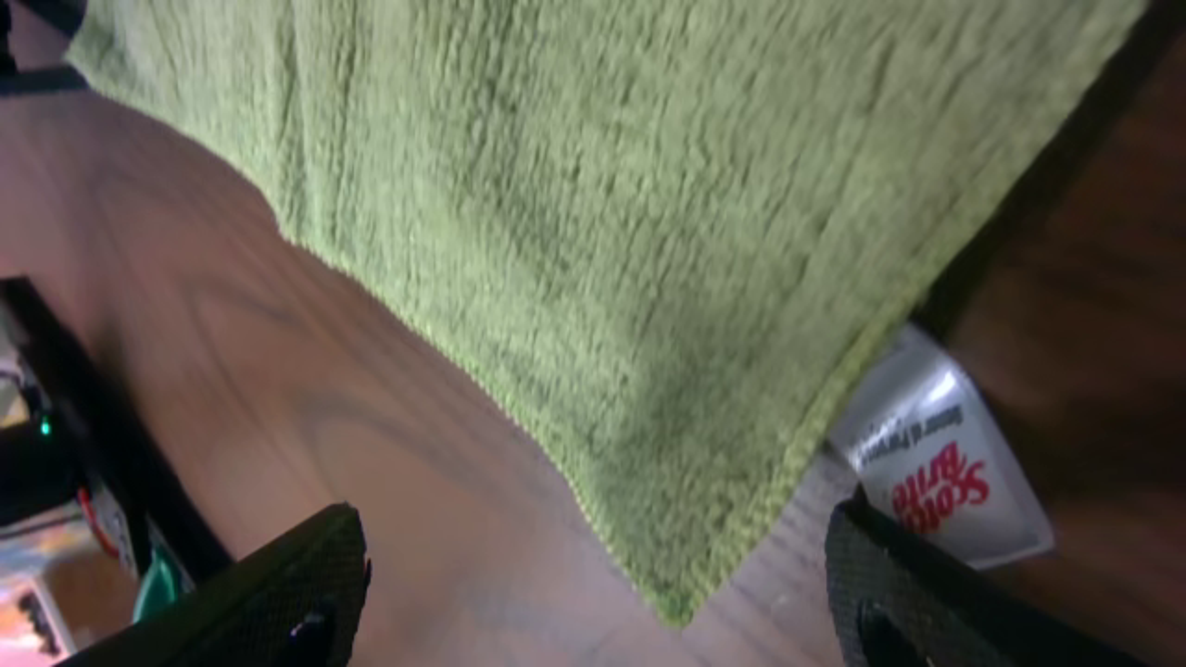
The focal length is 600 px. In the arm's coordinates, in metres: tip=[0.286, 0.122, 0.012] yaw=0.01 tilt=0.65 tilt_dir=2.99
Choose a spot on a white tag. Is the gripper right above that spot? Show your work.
White tag: pixel (916, 436)
Spot straight below the gripper: (612, 528)
Gap right in the picture ≈ 0.039 m
Gap up in the picture ≈ 0.023 m
Picture right, in the arm's axes = (cos(yaw), sin(yaw)) = (cos(0.01), sin(0.01)) = (1.000, 0.010)
Picture up, in the arm's axes = (-sin(yaw), cos(yaw)) = (-0.010, 1.000)
Move = gap right × picture right + gap up × picture up = 0.039 × (1.000, 0.010) + 0.023 × (-0.010, 1.000) = (0.039, 0.023) m
New position = tip + move = (0.286, 0.122) + (0.039, 0.023) = (0.325, 0.145) m
Distance to move = √(0.039² + 0.023²) = 0.045 m
Lined up (within 0.02 m)? 0.045 ≥ 0.02, so no
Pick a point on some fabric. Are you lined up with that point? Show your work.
Fabric: pixel (653, 195)
Spot straight below the gripper: (612, 528)
Gap right in the picture ≈ -0.005 m (measured in the arm's xy plane; from this camera angle, the point appears right of the landing spot)
Gap up in the picture ≈ 0.053 m
Picture right, in the arm's axes = (cos(yaw), sin(yaw)) = (cos(0.01), sin(0.01)) = (1.000, 0.010)
Picture up, in the arm's axes = (-sin(yaw), cos(yaw)) = (-0.010, 1.000)
Move = gap right × picture right + gap up × picture up = -0.005 × (1.000, 0.010) + 0.053 × (-0.010, 1.000) = (-0.006, 0.053) m
New position = tip + move = (0.286, 0.122) + (-0.006, 0.053) = (0.280, 0.175) m
Distance to move = √((-0.006)² + 0.053²) = 0.053 m
Lined up (within 0.02 m)? 0.053 ≥ 0.02, so no
